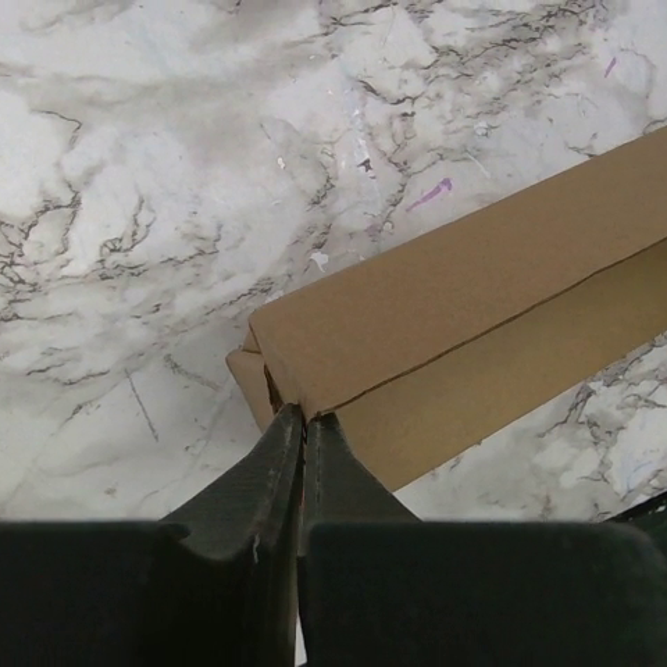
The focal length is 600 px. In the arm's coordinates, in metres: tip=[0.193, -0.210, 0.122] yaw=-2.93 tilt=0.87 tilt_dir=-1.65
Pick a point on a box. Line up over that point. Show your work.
Box: pixel (441, 336)
Going straight down, the gripper lands at: (233, 373)
Error right in the image ~ 0.033 m
Error up in the image ~ 0.020 m
Image right, in the arm's axes = (cos(yaw), sin(yaw)) = (cos(-2.93), sin(-2.93)) = (-0.978, -0.210)
Image up, in the arm's axes = (-sin(yaw), cos(yaw)) = (0.210, -0.978)
Move = error right * image right + error up * image up = 0.033 * (-0.978, -0.210) + 0.020 * (0.210, -0.978) = (-0.028, -0.026) m
Goal = tip + move = (0.193, -0.210) + (-0.028, -0.026) = (0.165, -0.236) m
Length of the move = sqrt((-0.028)**2 + (-0.026)**2) = 0.038 m
Already lined up (within 0.02 m)? 0.038 >= 0.02, so no
